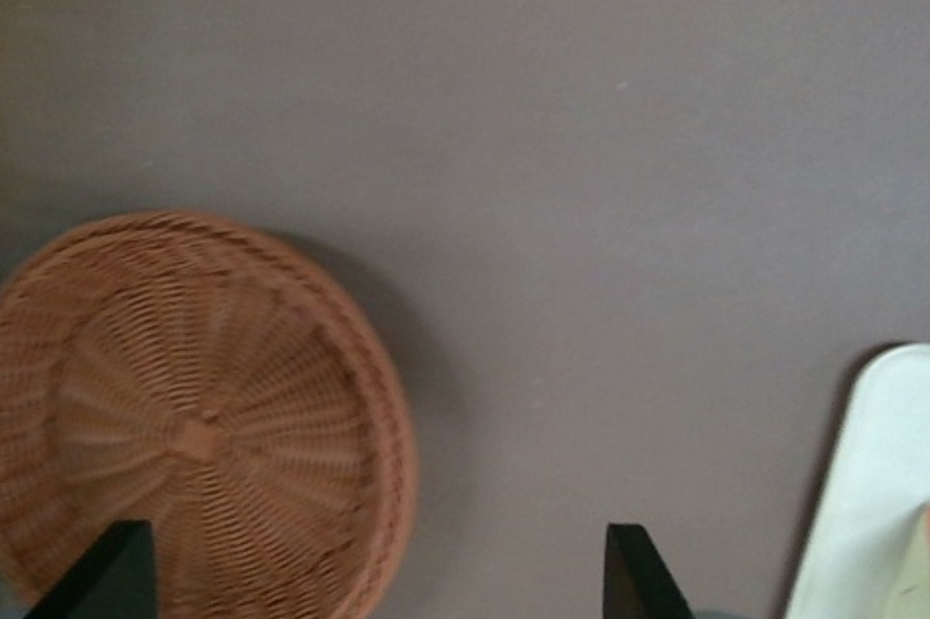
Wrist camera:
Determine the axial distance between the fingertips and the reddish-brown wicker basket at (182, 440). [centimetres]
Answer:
Estimated 32 centimetres.
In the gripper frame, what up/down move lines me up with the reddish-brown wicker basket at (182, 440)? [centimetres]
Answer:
Move the gripper 10 centimetres down.
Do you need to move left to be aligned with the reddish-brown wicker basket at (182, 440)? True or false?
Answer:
True.
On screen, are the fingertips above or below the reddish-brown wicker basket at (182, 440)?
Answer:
In the photo, the fingertips are below the reddish-brown wicker basket at (182, 440).
